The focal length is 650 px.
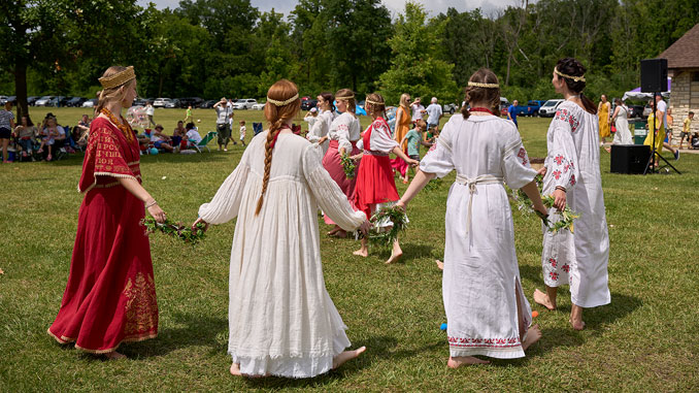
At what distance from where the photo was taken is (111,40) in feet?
70.7

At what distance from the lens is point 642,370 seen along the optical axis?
4.67m

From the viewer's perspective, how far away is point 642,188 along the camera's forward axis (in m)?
13.6

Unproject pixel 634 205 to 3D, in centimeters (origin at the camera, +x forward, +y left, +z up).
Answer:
(1131, -497, -16)

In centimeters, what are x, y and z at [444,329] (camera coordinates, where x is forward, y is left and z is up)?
(551, -81, -113)

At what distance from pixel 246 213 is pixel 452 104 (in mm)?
55445

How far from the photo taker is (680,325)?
556 cm

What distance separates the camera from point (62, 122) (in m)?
40.8

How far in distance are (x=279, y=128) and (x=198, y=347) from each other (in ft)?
6.46

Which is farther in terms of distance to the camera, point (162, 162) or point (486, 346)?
point (162, 162)

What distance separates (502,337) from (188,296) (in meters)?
3.25

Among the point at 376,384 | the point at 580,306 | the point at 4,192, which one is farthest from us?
the point at 4,192

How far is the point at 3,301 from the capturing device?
611 centimetres

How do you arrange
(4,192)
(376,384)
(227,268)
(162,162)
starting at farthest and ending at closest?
(162,162) → (4,192) → (227,268) → (376,384)

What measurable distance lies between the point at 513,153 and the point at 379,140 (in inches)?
137

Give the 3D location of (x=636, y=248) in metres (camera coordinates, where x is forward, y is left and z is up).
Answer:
(8.28, -3.67, -0.66)

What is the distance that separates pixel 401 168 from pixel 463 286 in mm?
9551

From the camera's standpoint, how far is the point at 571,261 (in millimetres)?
5527

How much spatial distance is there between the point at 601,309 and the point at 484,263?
6.98 feet

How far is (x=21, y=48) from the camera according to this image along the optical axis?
2009 cm

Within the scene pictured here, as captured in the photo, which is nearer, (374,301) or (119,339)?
(119,339)

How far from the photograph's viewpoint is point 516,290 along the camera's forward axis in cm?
474
